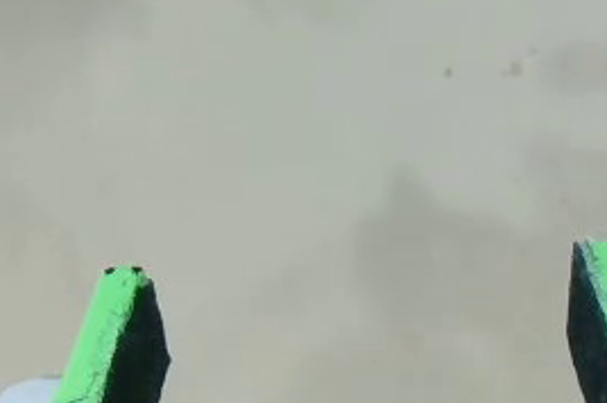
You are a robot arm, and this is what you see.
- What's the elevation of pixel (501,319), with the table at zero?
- 0 millimetres
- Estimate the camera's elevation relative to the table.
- 320 millimetres
